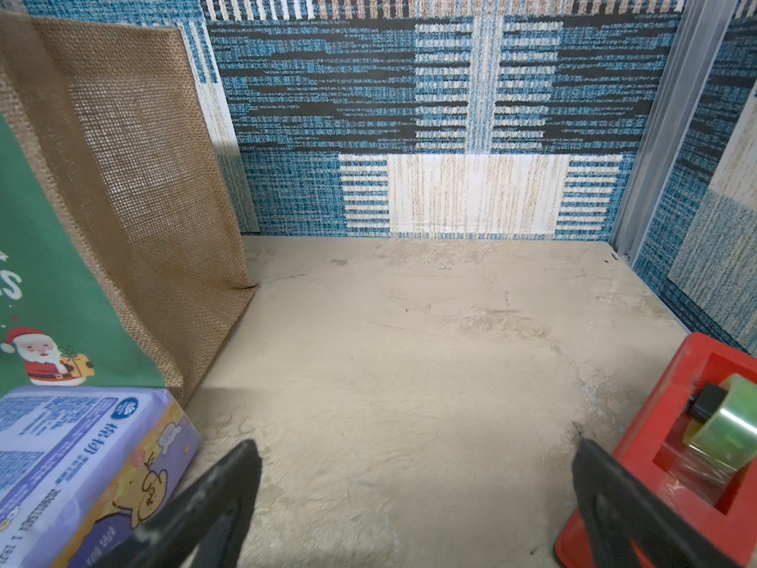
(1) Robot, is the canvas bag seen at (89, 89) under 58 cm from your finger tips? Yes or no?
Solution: Yes
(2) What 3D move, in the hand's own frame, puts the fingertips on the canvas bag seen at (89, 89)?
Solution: Left: 22.7 cm, up: 10.0 cm and forward: 18.6 cm
